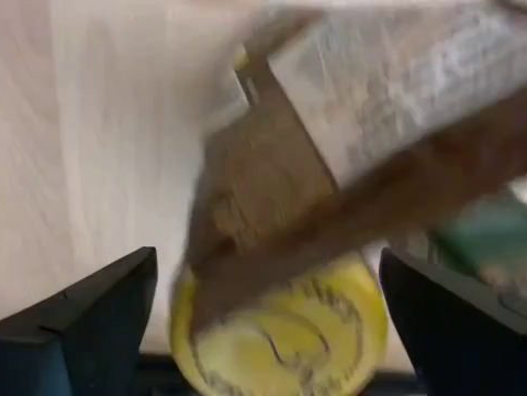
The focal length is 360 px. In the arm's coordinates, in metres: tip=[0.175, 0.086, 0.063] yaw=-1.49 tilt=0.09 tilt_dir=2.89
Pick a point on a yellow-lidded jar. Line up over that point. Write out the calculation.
Yellow-lidded jar: at (278, 331)
Going straight down, the gripper lands at: (270, 260)
Offset right in the picture: about 0.000 m
Offset up in the picture: about 0.007 m (as if seen from straight overhead; perspective puts the point's pixel below the landing spot)
Picture right, in the arm's axes = (cos(yaw), sin(yaw)) = (cos(-1.49), sin(-1.49)) = (0.081, -0.997)
Picture up, in the arm's axes = (-sin(yaw), cos(yaw)) = (0.997, 0.081)
Move = offset right * picture right + offset up * picture up = 0.000 * (0.081, -0.997) + 0.007 * (0.997, 0.081) = (0.007, 0.001) m
New position = tip + move = (0.175, 0.086) + (0.007, 0.001) = (0.182, 0.087) m
Distance to move = sqrt(0.007^2 + 0.001^2) = 0.007 m
Already lined up (within 0.02 m)? 0.007 < 0.02, so yes
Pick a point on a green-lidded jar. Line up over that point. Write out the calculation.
Green-lidded jar: at (519, 253)
Going straight down, the gripper lands at: (270, 260)
Offset right in the picture: about 0.080 m
Offset up in the picture: about 0.001 m
Picture right, in the arm's axes = (cos(yaw), sin(yaw)) = (cos(-1.49), sin(-1.49)) = (0.081, -0.997)
Picture up, in the arm's axes = (-sin(yaw), cos(yaw)) = (0.997, 0.081)
Move = offset right * picture right + offset up * picture up = 0.080 * (0.081, -0.997) + 0.001 * (0.997, 0.081) = (0.007, -0.080) m
New position = tip + move = (0.175, 0.086) + (0.007, -0.080) = (0.182, 0.006) m
Distance to move = sqrt(0.007^2 + (-0.080)^2) = 0.080 m
Already lined up (within 0.02 m)? 0.080 >= 0.02, so no
